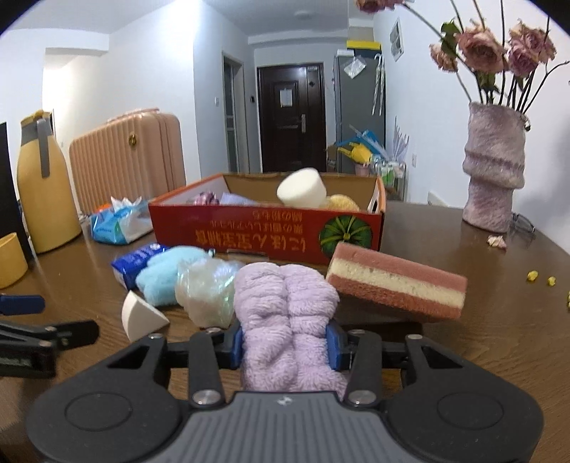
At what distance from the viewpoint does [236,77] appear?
11.142ft

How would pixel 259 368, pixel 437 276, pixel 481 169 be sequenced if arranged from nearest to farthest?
pixel 259 368
pixel 437 276
pixel 481 169

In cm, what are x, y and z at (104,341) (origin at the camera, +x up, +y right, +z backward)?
(-8.1, -17.3, -20.1)

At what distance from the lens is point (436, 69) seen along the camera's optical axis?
0.947 m

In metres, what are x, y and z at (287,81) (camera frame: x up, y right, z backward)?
(3.101, 0.025, -3.933)

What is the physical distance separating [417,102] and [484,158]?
1413 mm

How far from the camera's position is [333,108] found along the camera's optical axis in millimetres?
4052

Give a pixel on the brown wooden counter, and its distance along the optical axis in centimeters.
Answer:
(481, 342), 17.9 centimeters

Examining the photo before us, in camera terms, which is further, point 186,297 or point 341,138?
point 341,138

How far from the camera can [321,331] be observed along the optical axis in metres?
0.121

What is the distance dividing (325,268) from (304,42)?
483.5 centimetres

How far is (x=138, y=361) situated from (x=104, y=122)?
381.0 centimetres

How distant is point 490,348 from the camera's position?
0.560 feet

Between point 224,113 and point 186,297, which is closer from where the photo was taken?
point 186,297

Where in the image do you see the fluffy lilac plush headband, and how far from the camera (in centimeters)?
(285, 313), 12.5 centimeters

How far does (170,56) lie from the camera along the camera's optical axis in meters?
2.085

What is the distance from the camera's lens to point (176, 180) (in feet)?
1.911

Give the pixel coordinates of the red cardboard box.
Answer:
(264, 232)

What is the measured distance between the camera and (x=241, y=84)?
136.40 inches

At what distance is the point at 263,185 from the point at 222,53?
344.2cm
